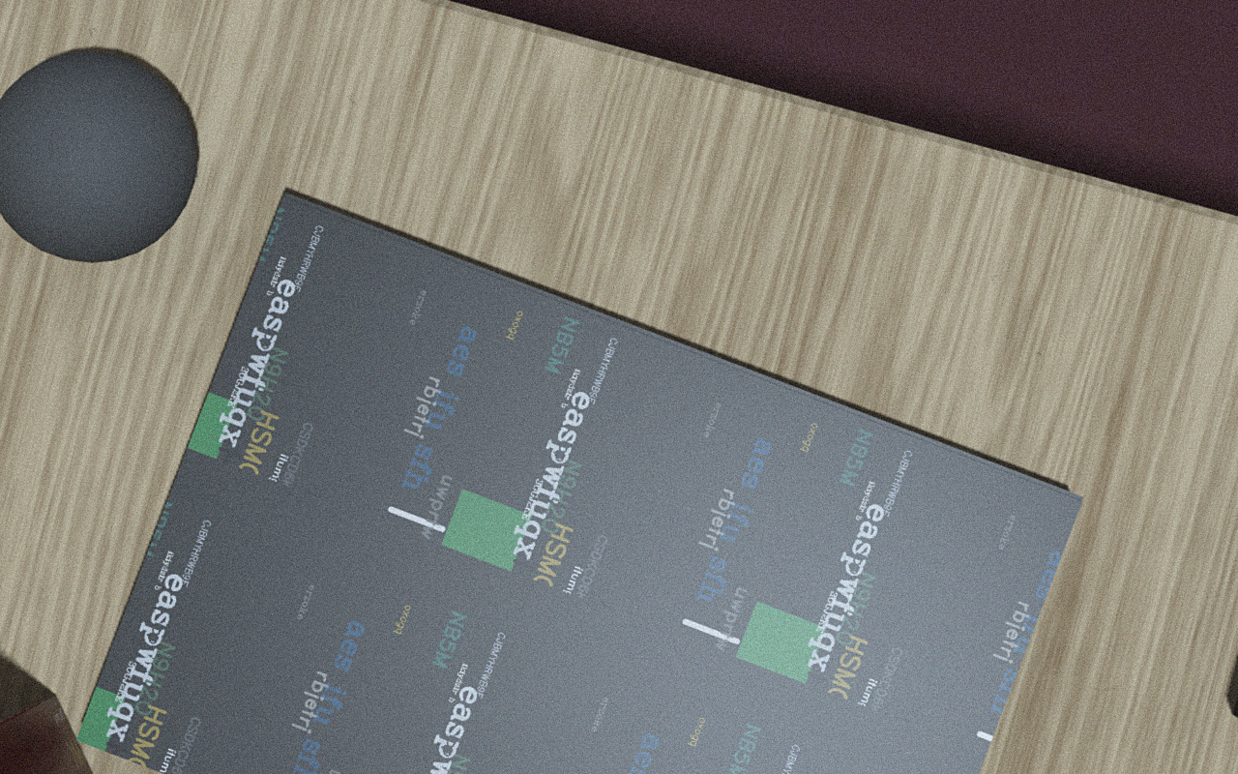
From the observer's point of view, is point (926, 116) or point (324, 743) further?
point (926, 116)

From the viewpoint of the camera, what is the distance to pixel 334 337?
22.04 inches

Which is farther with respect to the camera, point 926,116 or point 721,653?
point 926,116

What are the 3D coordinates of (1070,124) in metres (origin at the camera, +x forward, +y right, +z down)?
(1.492, 0.247, -0.144)

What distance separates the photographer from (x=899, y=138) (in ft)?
1.89

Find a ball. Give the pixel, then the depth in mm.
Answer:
[93, 157], 534 mm

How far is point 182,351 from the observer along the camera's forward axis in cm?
57.6

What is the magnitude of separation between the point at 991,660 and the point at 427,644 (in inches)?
4.57

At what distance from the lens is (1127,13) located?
1.49 m

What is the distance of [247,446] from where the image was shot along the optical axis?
0.56 metres

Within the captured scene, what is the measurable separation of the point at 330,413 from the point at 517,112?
0.08m

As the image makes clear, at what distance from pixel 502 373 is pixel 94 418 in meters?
0.09

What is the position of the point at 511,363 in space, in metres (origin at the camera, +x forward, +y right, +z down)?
(0.560, -0.022, -0.005)

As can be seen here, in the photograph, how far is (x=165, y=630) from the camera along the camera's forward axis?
560 mm

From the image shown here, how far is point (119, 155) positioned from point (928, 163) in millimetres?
168

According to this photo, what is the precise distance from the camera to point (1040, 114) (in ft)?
4.89

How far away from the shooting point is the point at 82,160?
0.53m
